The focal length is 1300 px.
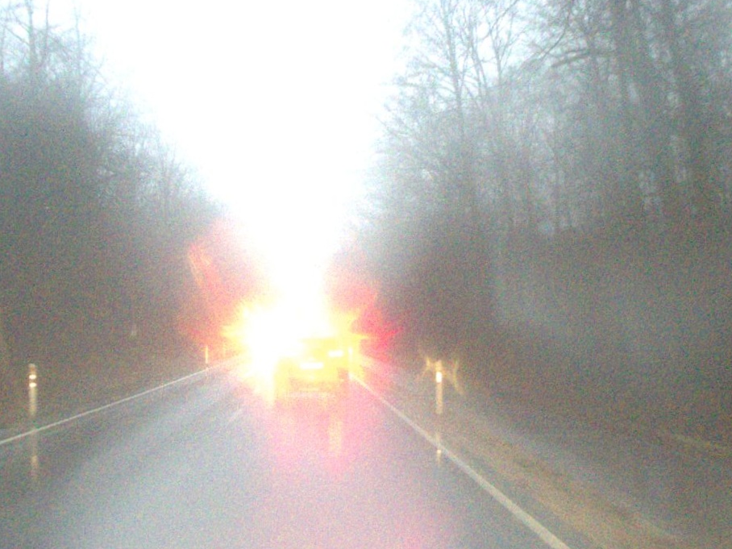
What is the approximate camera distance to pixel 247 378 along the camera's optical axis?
29.2 meters

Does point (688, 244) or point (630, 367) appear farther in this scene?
point (630, 367)

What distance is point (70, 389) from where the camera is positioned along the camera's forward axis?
2653 cm

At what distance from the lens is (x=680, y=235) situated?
1373 inches

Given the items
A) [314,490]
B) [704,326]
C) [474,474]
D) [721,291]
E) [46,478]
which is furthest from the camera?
[721,291]

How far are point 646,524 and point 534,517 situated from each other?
1032 millimetres

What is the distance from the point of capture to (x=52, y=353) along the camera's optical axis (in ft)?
87.2

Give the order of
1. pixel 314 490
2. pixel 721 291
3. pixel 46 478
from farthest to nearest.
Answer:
1. pixel 721 291
2. pixel 314 490
3. pixel 46 478

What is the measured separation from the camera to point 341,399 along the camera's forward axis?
29485 mm

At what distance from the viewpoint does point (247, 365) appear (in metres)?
29.3

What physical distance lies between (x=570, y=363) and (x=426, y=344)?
65.1 ft

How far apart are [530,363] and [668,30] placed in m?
28.6

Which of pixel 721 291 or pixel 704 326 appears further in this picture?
pixel 721 291

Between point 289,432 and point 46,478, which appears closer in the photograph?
point 46,478

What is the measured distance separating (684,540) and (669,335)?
2536 centimetres

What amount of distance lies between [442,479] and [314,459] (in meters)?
3.53

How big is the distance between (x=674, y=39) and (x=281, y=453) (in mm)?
13364

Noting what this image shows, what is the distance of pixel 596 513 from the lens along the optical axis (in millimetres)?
11716

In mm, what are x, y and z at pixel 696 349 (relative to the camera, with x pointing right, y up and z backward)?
(8806, -1914, -34874)

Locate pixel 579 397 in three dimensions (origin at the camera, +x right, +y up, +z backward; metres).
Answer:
(6.55, -3.62, -40.02)

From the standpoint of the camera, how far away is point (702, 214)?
129 feet

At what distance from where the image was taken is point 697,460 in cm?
1909

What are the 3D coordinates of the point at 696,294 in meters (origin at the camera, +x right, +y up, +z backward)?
(8.75, -0.52, -34.68)
